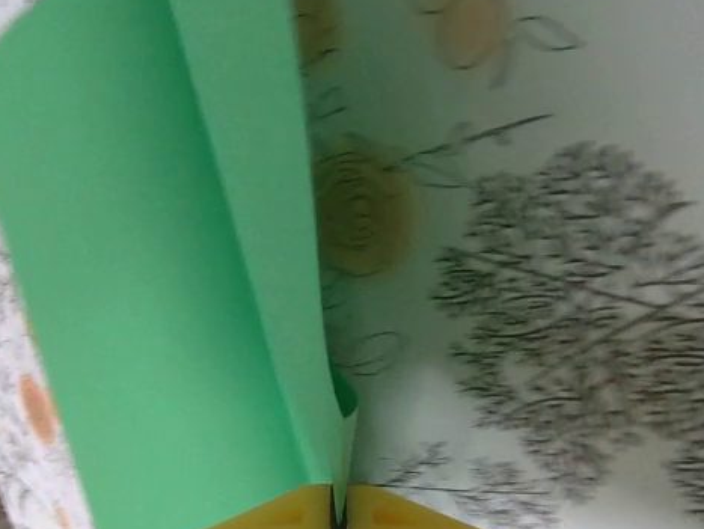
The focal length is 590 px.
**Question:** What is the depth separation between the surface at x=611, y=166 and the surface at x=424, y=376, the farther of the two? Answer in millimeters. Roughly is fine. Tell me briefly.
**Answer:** Around 32mm deeper.

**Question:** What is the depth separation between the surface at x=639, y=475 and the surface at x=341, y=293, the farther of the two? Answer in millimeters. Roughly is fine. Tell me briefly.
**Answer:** Around 36mm deeper.

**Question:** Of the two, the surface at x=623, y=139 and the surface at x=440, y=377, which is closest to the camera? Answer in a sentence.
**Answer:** That's the surface at x=623, y=139.

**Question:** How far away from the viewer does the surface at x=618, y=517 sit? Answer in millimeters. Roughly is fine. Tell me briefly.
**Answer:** 98mm or so.

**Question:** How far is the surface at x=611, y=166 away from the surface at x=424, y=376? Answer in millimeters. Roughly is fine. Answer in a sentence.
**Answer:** The distance is about 54mm.

